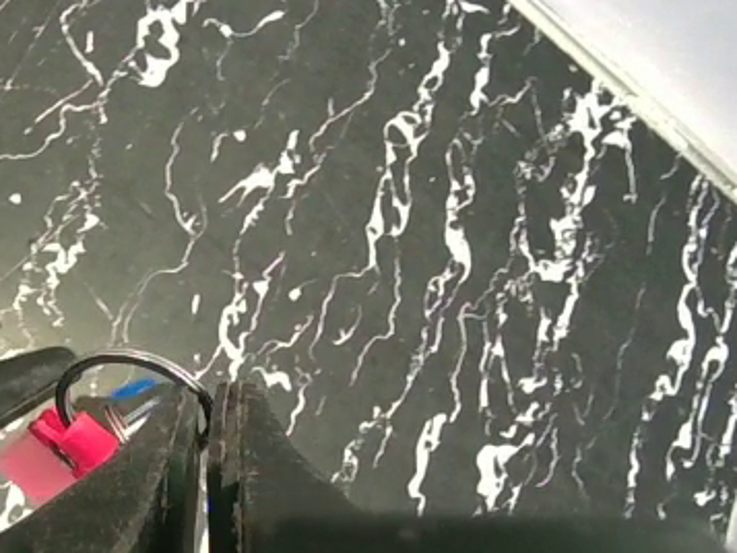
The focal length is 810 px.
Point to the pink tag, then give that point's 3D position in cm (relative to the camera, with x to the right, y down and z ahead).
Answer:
(42, 452), at (-6.7, 3.6, 15.9)

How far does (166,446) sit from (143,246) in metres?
0.31

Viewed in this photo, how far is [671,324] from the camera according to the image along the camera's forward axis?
629 mm

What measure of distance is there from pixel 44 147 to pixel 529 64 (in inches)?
13.29

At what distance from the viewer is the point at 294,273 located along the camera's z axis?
44.6 centimetres

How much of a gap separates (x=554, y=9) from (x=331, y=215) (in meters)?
0.24

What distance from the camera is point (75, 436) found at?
148mm

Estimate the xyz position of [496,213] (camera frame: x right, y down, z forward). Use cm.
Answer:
(8.0, -4.0, 53.8)

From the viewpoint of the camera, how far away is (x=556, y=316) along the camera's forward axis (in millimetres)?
561

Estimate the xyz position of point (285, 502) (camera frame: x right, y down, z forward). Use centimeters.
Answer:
(-0.9, 2.4, 8.7)

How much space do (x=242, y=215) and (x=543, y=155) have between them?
23.4 cm

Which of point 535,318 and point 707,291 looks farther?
point 707,291

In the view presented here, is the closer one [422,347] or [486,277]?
[422,347]

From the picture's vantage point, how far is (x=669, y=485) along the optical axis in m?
0.61

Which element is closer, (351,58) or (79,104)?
(79,104)

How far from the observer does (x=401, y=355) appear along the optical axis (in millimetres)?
482

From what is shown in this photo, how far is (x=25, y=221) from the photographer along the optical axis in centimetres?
36.3

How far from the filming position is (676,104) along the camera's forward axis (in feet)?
2.12

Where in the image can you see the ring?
(133, 360)
